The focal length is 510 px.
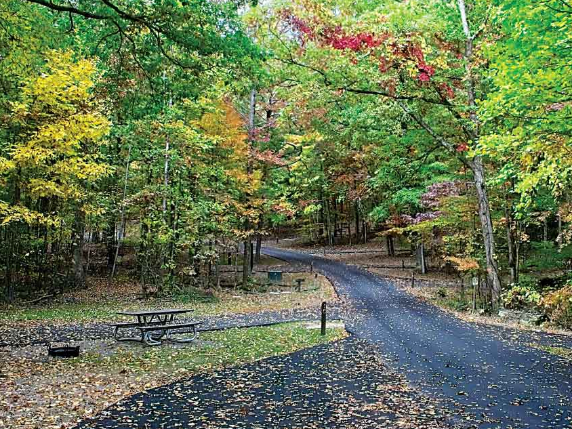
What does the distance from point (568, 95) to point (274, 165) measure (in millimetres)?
21398

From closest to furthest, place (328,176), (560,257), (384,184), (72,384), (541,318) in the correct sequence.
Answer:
(72,384) < (541,318) < (560,257) < (384,184) < (328,176)

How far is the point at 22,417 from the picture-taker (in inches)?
245

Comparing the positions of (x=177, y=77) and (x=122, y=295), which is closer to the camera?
(x=177, y=77)

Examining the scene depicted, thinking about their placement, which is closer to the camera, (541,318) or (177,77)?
(177,77)

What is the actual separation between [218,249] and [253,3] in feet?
48.9

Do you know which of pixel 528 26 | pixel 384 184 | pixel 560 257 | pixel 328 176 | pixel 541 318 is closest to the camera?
pixel 528 26

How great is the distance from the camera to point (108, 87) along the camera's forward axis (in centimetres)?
970

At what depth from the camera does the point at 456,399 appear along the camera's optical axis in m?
7.22

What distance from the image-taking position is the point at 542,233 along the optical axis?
26417mm

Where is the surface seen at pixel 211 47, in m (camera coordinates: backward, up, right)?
(-8.44, 2.75, -1.22)

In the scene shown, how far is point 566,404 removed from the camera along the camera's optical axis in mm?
6912

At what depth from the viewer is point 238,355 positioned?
1027cm

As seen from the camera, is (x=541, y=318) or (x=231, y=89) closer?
(x=231, y=89)

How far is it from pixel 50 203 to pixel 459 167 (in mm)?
15394

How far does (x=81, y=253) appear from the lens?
20.4 metres

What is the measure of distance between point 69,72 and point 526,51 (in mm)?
12660

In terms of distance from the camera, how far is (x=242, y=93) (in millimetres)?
9893

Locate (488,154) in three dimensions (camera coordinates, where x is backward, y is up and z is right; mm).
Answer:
(-11696, 1407, 4730)

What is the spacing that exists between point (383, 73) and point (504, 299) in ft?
25.8

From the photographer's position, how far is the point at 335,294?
20978 millimetres

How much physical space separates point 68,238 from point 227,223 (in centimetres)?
602

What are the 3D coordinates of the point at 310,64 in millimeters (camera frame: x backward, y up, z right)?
(-18744, 5563, 923)
